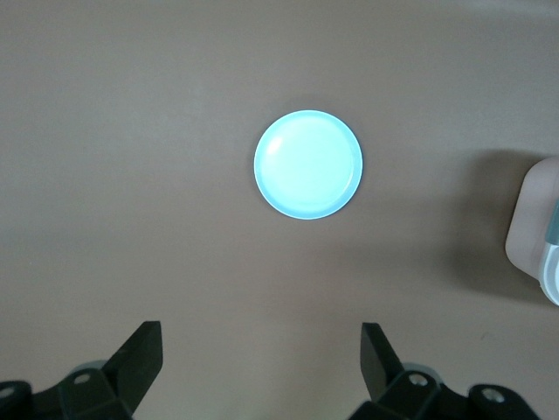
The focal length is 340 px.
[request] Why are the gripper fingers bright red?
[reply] They aren't red; they're black.
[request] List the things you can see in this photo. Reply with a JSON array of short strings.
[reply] ["round pale blue disc", "white and blue rounded object", "black gripper fingers", "grey surface"]
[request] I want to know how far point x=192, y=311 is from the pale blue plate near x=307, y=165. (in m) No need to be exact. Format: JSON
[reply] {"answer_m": 0.36}
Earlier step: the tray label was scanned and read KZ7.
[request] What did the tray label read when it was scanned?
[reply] The tray label read KZ7.
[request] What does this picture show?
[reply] A round pale blue disc lies on a plain grey surface, with two black gripper fingers at the bottom and part of a white and blue object at the right edge.
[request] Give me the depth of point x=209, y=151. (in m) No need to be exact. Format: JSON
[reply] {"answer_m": 0.61}
